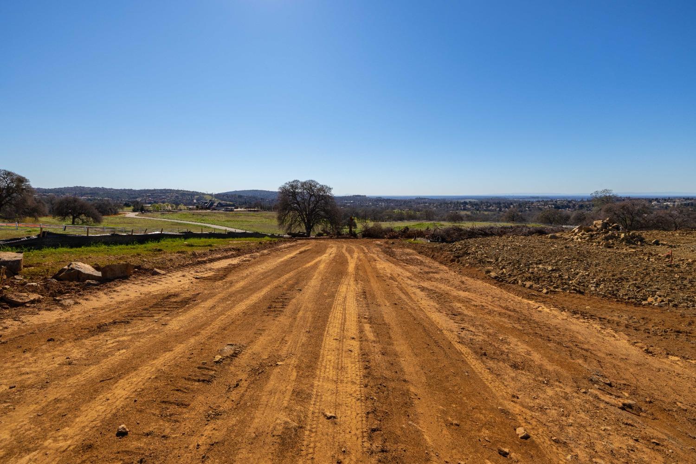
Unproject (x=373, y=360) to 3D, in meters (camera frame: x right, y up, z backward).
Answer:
(0.47, -2.41, -5.98)

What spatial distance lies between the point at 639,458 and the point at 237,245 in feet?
69.4

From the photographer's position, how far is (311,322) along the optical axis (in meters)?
7.82

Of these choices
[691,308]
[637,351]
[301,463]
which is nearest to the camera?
[301,463]

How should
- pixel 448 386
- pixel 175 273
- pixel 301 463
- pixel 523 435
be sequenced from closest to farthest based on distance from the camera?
pixel 301 463, pixel 523 435, pixel 448 386, pixel 175 273

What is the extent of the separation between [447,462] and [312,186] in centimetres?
4019

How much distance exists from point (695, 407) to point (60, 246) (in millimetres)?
22007

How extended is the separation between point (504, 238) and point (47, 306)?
2336cm

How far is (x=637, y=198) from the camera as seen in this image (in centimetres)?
4503

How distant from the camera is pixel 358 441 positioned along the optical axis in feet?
12.8

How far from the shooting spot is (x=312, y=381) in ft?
17.0

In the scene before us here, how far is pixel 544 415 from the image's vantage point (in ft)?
15.3

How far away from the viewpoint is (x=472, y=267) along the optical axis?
1570 centimetres

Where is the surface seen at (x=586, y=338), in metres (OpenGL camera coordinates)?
(5.68, -2.52, -7.61)

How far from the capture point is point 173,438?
3.75m

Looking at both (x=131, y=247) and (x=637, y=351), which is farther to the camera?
(x=131, y=247)

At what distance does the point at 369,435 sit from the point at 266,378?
197 centimetres

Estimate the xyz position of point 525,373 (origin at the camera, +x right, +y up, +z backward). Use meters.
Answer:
(3.23, -2.58, -5.84)

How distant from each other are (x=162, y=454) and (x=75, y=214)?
7069cm

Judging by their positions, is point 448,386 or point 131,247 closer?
point 448,386

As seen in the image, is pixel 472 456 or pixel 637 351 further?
pixel 637 351

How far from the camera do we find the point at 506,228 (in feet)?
111

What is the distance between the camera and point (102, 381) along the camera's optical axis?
15.7 feet
